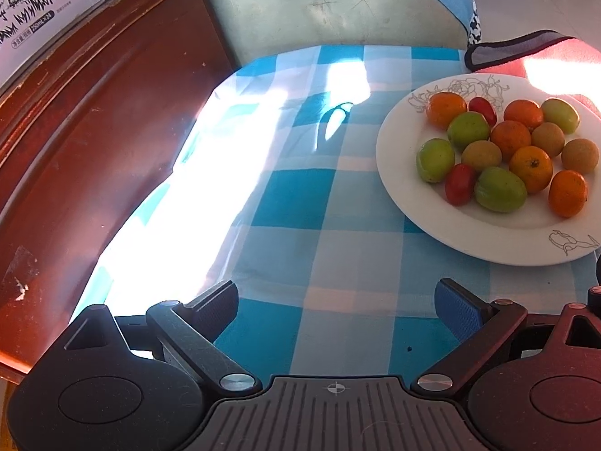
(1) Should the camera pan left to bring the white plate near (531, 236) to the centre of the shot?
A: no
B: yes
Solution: A
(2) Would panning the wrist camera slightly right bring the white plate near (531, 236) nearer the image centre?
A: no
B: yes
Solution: B
